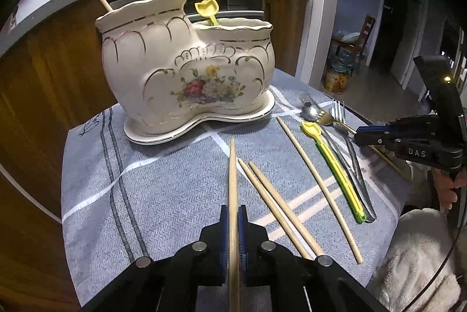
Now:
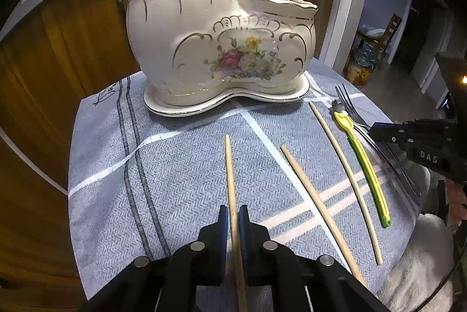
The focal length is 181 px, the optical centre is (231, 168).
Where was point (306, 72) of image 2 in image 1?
[273, 88]
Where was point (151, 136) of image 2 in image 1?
[132, 163]
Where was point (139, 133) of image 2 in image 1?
[122, 161]
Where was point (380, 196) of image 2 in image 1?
[353, 197]
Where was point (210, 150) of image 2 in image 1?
[184, 172]
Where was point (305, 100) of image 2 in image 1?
[273, 116]
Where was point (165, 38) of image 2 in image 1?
[134, 75]
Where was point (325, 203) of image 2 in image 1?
[295, 211]
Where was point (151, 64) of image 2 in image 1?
[126, 99]
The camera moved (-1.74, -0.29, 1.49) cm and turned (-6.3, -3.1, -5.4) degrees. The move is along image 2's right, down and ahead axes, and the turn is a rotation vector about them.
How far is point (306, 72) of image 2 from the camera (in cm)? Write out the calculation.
Match in image 1: (273, 88)
Lens distortion: too large to triangulate
Depth by eye ≈ 22.6 cm
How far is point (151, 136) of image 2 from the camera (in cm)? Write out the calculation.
Match in image 1: (132, 163)
Lens distortion: too large to triangulate
Depth by eye ≈ 16.6 cm
